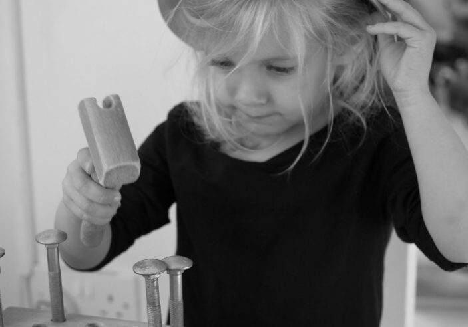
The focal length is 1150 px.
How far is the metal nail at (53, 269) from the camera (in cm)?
92.3
